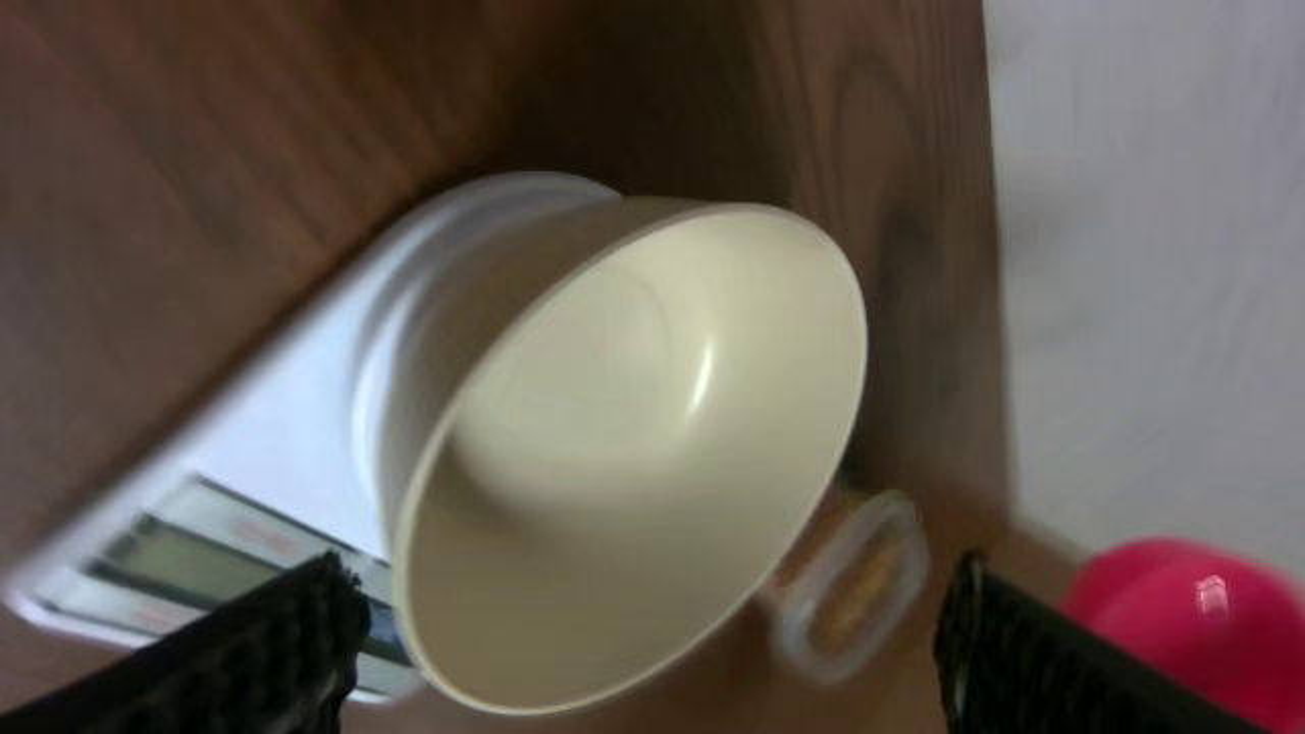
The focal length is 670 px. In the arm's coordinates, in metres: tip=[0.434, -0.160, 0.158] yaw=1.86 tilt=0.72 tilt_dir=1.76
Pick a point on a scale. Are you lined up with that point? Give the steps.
Scale: at (251, 498)
Where the gripper would land if it went straight down: (449, 410)
Gap right in the picture ~ -0.035 m
Gap up in the picture ~ -0.059 m
Picture right, in the arm's axes = (cos(yaw), sin(yaw)) = (cos(1.86), sin(1.86)) = (-0.285, 0.958)
Picture up, in the arm's axes = (-sin(yaw), cos(yaw)) = (-0.958, -0.285)
Move = gap right * picture right + gap up * picture up = -0.035 * (-0.285, 0.958) + (-0.059) * (-0.958, -0.285) = (0.066, -0.017) m
Goal = tip + move = (0.434, -0.160) + (0.066, -0.017) = (0.500, -0.177) m
Distance to move = sqrt(0.066**2 + (-0.017)**2) = 0.068 m
Lined up (within 0.02 m)? 0.068 >= 0.02, so no
